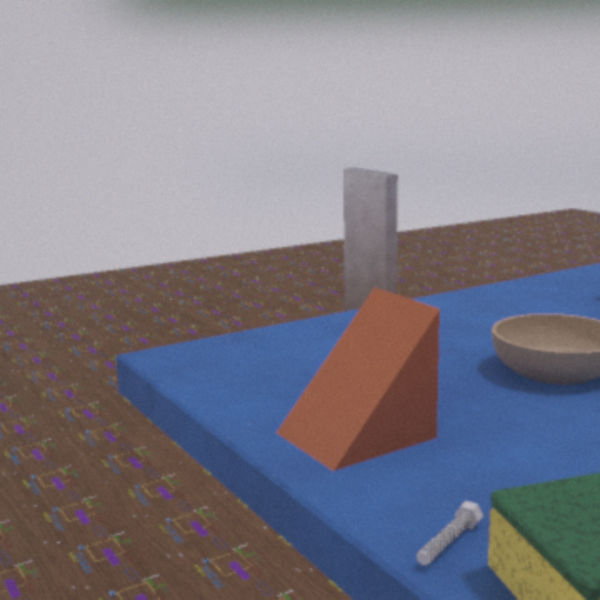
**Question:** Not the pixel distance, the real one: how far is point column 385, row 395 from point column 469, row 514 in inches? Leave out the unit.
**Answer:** 3

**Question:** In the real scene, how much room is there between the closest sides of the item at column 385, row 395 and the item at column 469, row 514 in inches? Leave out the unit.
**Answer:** 3

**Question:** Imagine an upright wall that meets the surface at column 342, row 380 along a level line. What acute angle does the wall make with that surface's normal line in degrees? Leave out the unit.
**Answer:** 47

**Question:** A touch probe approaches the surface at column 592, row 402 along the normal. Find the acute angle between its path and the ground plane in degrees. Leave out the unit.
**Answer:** 90

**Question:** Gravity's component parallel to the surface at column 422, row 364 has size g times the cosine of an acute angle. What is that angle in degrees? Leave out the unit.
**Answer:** 0

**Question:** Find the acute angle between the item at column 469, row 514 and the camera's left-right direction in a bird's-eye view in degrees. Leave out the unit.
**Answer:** 52

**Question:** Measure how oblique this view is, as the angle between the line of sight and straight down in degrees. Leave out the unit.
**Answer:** 75

